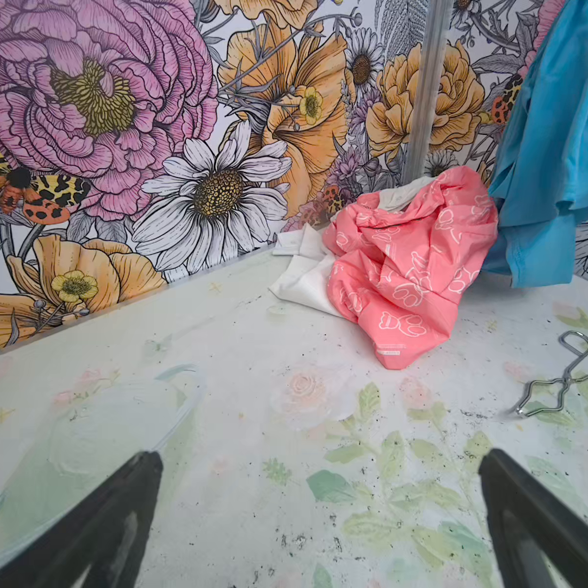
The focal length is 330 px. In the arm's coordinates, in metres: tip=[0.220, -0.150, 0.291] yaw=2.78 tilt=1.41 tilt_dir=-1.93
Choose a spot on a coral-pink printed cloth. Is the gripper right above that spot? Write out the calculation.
Coral-pink printed cloth: pixel (406, 265)
Spot straight below the gripper: below the image
Error right in the image: about 0.123 m
Error up in the image: about 0.341 m
Image right, in the arm's axes = (cos(yaw), sin(yaw)) = (cos(2.78), sin(2.78)) = (-0.935, 0.354)
Image up, in the arm's axes = (-sin(yaw), cos(yaw)) = (-0.354, -0.935)
Move = error right * image right + error up * image up = 0.123 * (-0.935, 0.354) + 0.341 * (-0.354, -0.935) = (-0.236, -0.275) m
Target = tip + move = (0.220, -0.150) + (-0.236, -0.275) = (-0.016, -0.425) m
Length of the move = sqrt((-0.236)^2 + (-0.275)^2) = 0.362 m
Lined up (within 0.02 m)? 0.362 >= 0.02, so no
